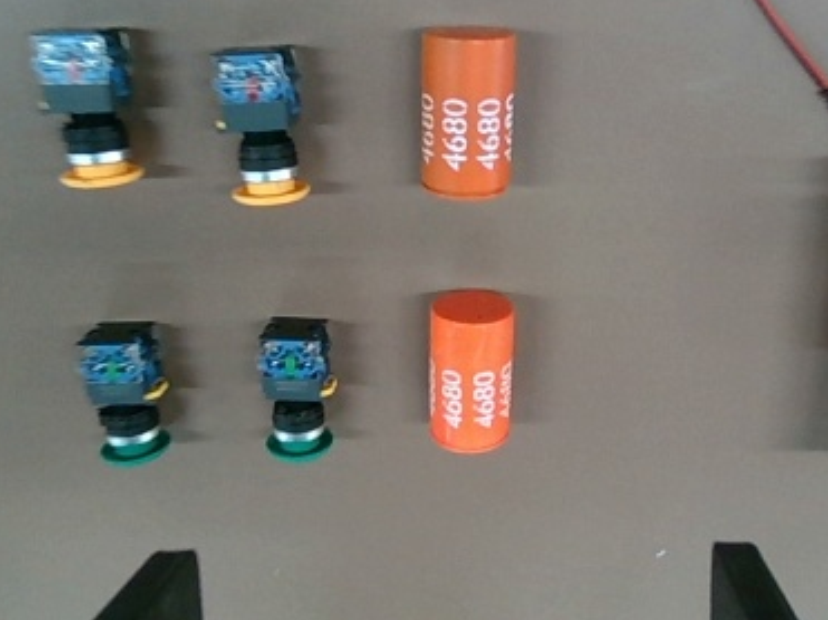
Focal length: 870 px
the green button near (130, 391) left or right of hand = left
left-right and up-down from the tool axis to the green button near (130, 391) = 20.6 cm to the left and 5.0 cm down
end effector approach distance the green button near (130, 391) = 31.3 cm
